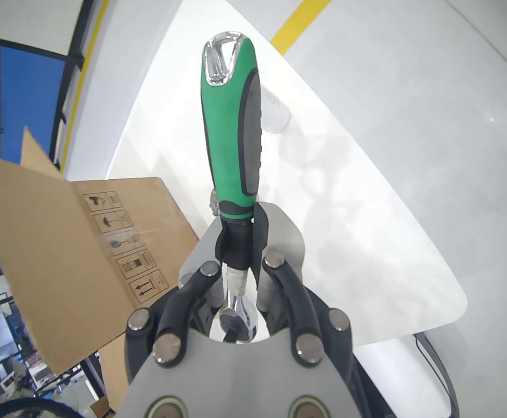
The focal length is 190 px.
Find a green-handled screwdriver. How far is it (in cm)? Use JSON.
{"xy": [229, 83], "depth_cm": 7.6}
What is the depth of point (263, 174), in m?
0.289
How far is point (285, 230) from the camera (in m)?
0.100
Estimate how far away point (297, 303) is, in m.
0.069
